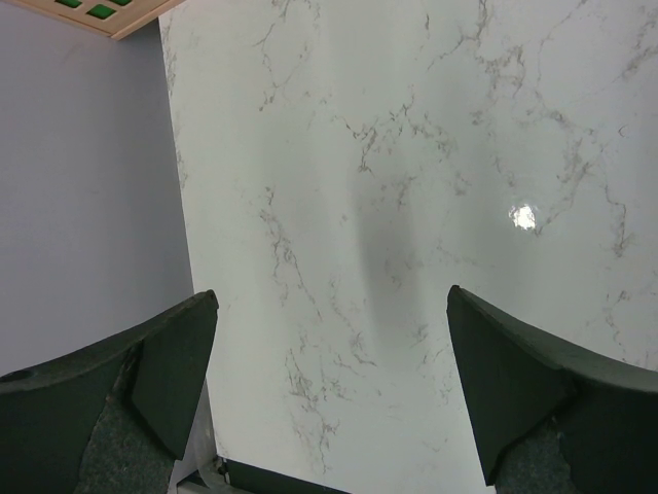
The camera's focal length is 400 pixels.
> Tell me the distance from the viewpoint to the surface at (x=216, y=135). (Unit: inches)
11.2in
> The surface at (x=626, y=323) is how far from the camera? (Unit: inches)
6.5in
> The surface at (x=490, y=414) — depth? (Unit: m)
0.108m
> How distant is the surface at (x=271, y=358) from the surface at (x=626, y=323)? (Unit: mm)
202mm
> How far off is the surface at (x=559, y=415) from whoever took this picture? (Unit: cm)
7.5cm
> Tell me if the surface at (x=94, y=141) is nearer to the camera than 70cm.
yes
